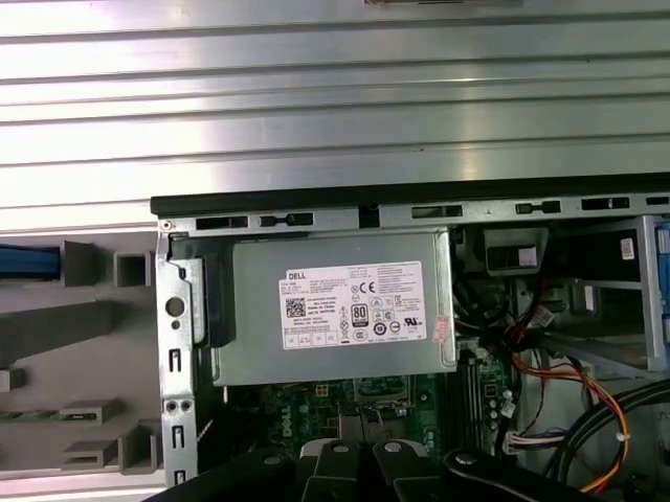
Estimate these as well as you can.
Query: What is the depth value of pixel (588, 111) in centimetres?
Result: 39.2 centimeters from the camera.
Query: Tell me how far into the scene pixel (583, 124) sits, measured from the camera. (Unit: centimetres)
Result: 39.2 centimeters.
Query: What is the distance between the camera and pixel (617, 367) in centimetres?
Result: It's roughly 24.8 centimeters from the lens.
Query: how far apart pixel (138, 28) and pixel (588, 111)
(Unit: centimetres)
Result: The distance is about 43.4 centimeters.
